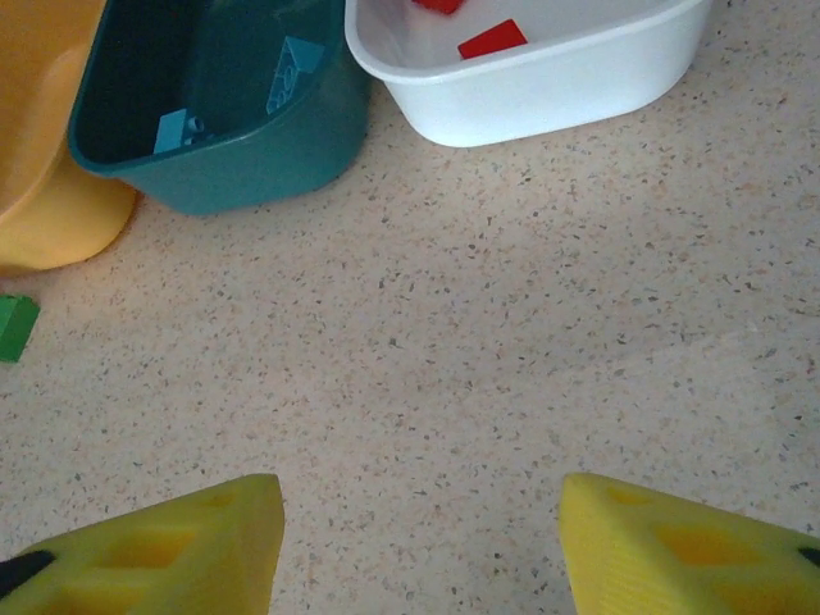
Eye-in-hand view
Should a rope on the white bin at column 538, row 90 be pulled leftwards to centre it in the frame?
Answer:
Yes.
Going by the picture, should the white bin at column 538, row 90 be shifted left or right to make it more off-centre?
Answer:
Right.
